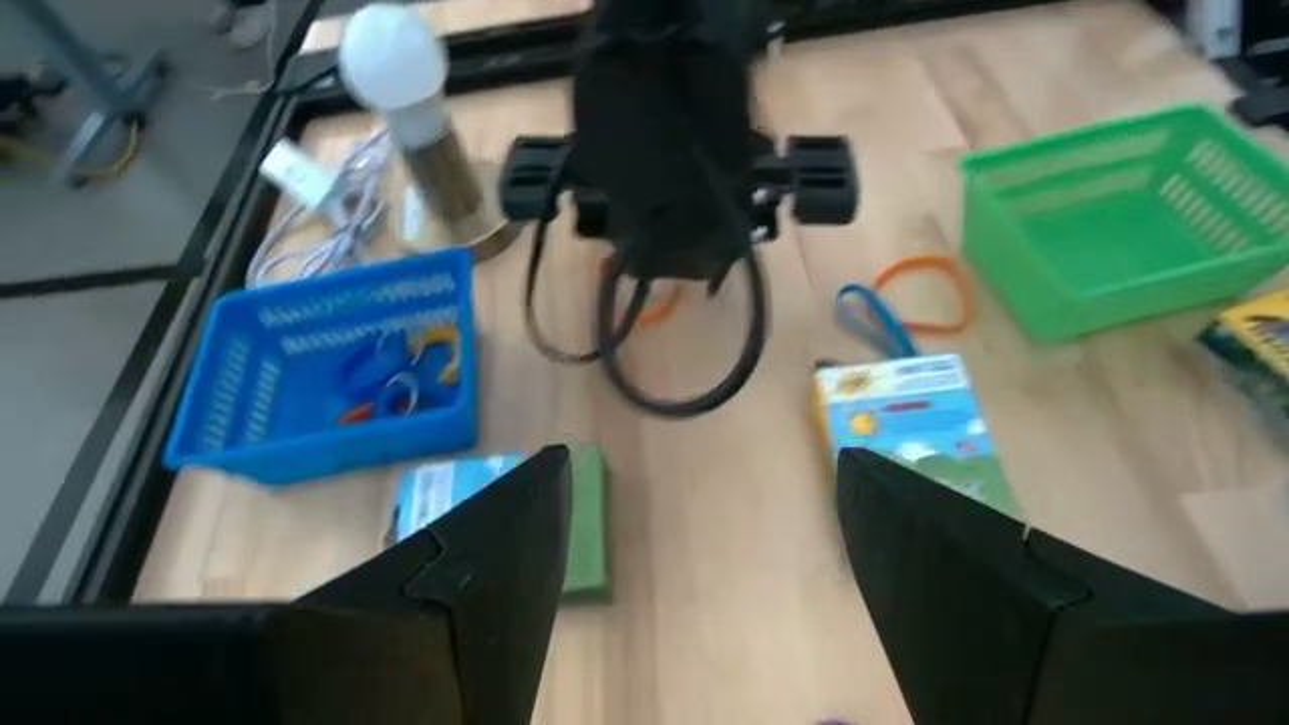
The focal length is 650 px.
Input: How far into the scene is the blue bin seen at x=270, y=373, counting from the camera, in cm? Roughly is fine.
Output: approximately 40 cm
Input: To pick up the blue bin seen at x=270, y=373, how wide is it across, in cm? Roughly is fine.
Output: approximately 16 cm
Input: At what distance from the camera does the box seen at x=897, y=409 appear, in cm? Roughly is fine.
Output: approximately 32 cm
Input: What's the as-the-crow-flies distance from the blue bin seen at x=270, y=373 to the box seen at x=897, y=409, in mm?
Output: approximately 362 mm
